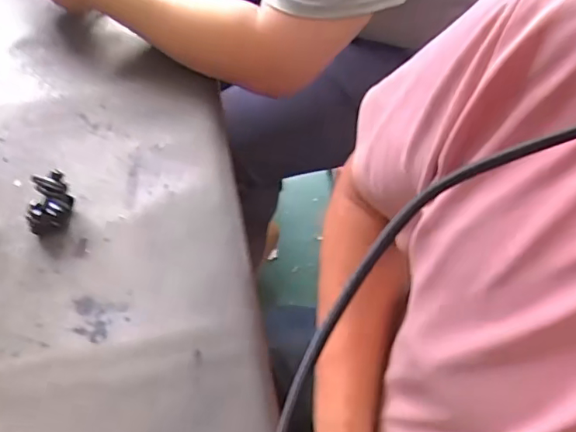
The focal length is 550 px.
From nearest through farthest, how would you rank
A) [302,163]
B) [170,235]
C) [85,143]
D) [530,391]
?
[530,391]
[170,235]
[85,143]
[302,163]

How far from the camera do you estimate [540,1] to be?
0.827ft

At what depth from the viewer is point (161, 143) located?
62.4 centimetres

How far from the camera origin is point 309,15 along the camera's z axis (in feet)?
1.946

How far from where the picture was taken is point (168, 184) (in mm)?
591

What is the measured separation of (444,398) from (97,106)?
0.514 metres

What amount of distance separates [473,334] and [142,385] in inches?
12.30

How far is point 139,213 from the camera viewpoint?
57.6cm

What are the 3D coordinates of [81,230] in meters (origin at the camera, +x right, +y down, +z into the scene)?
(-0.224, 0.015, 0.571)

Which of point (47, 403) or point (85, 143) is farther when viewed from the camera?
point (85, 143)

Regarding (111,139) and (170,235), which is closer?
(170,235)

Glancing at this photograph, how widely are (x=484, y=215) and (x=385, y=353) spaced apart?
0.700 ft

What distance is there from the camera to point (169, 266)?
0.541 m

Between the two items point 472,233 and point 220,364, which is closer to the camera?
point 472,233

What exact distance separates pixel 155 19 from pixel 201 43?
58 mm

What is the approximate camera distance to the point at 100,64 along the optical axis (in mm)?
686

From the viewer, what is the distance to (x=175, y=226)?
1.842 ft

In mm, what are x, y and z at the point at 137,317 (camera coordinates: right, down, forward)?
(-147, 99, 521)

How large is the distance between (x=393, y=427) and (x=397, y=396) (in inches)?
0.99

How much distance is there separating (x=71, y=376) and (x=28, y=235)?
0.169 m

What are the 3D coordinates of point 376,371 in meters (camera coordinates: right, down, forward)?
(0.072, 0.129, 0.459)

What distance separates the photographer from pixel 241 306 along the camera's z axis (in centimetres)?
52.9

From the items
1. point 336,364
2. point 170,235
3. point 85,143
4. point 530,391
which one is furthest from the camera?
point 85,143
